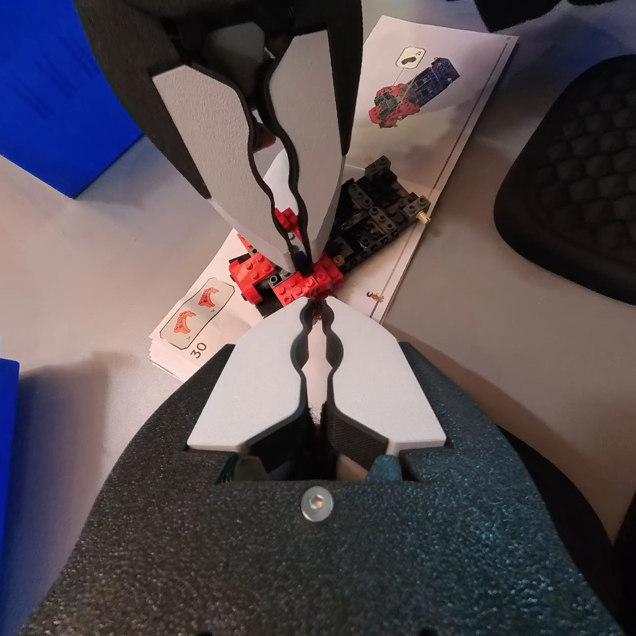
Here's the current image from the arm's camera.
Camera distance of the spot at <472, 42>? Answer: The camera is 9.3 in from the spot at <472, 42>.
Now find how far the spot at <521, 124> is from the spot at <472, 42>. Answer: Somewhere around 4.1 in.
Which is nearer to the camera, would you say: the spot at <73, 112> or the spot at <572, 363>? Answer: Should be the spot at <572, 363>.
If I drew a straight line from the spot at <572, 363> to the spot at <437, 302>, how long would it be? Answer: I get 3.0 in.
I want to know how far the spot at <57, 254> is from the camera. Answer: The spot at <57, 254> sits about 8.7 in away.
How far from the camera would you say the spot at <437, 302> is? Answer: Roughly 6.5 in from the viewpoint.
camera distance: the spot at <521, 124> less than the spot at <281, 82>? Answer yes or no. Answer: No.
what is distance between the spot at <73, 112> and the spot at <281, 82> Answer: That's roughly 8.4 in.
